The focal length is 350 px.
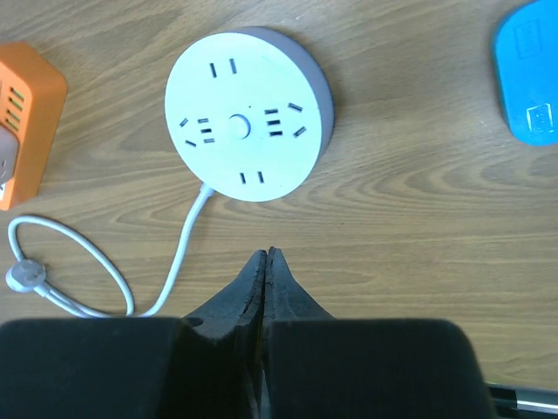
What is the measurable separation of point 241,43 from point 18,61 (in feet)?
0.588

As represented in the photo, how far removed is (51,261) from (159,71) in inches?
11.92

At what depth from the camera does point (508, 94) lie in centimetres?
15.9

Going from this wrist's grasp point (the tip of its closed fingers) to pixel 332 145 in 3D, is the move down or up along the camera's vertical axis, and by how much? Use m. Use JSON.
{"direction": "up", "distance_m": 0.061}

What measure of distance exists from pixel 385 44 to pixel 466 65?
0.041 meters

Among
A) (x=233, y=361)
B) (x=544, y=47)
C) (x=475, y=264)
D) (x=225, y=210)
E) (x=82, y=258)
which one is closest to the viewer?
(x=233, y=361)

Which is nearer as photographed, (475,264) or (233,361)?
(233,361)

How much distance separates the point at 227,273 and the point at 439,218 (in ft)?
0.610

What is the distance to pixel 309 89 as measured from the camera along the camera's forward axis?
176 mm

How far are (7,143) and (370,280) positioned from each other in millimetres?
296

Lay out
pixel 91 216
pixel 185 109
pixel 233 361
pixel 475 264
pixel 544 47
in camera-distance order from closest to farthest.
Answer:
pixel 233 361 < pixel 544 47 < pixel 185 109 < pixel 475 264 < pixel 91 216

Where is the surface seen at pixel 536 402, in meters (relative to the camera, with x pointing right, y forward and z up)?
(0.211, 0.282, -0.157)

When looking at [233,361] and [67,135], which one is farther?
[67,135]

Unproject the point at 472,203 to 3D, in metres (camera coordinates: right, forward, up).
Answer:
(0.117, 0.208, 0.005)

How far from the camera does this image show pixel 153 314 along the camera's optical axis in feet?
1.202

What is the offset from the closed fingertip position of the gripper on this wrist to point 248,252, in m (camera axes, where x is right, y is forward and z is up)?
(-0.022, 0.144, -0.015)

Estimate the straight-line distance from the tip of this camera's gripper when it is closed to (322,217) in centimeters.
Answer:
10.7

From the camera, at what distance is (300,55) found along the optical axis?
18.3cm

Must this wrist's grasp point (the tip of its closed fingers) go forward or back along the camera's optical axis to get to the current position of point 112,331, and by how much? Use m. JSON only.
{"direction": "back", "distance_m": 0.116}

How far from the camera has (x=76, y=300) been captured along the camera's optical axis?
437mm

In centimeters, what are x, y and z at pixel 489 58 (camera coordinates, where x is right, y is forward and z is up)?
(10.3, 16.8, 7.6)

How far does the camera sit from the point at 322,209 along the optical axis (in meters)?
0.246

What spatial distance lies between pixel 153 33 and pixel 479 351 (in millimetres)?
328

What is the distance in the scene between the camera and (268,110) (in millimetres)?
190

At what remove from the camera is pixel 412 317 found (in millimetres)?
277

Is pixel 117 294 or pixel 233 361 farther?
pixel 117 294

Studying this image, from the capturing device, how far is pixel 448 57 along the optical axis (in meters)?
0.173
